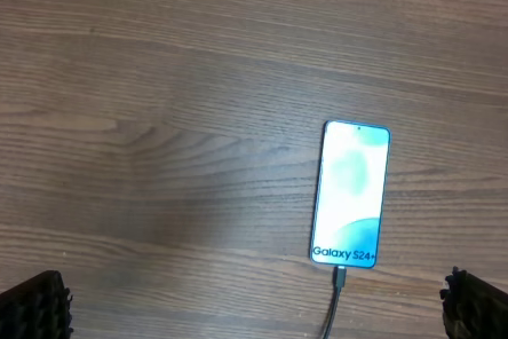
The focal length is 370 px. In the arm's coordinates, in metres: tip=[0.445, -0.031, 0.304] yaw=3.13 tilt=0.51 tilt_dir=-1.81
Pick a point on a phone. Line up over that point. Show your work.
Phone: at (349, 200)
Where the gripper would land: (208, 205)
Error right in the image ≈ 0.154 m
Error up in the image ≈ 0.007 m
Image right, in the arm's axes = (cos(yaw), sin(yaw)) = (cos(3.13), sin(3.13)) = (-1.000, 0.012)
Image up, in the arm's axes = (-sin(yaw), cos(yaw)) = (-0.012, -1.000)
Move = error right × image right + error up × image up = 0.154 × (-1.000, 0.012) + 0.007 × (-0.012, -1.000) = (-0.154, -0.005) m
Goal = tip + move = (0.445, -0.031) + (-0.154, -0.005) = (0.291, -0.036) m
Distance to move = √((-0.154)² + (-0.005)²) = 0.154 m
Lined up already (within 0.02 m)? 0.154 ≥ 0.02, so no
